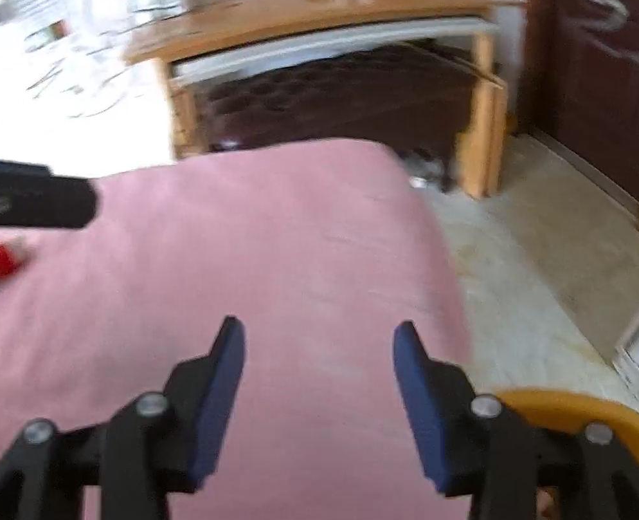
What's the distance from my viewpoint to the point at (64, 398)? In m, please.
0.153 m
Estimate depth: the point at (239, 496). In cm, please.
12.2 cm
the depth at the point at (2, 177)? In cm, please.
9.5 cm
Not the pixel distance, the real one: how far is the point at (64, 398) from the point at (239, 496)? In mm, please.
99 mm
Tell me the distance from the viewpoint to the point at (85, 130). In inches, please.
54.6 in
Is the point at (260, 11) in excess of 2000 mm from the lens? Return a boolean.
false
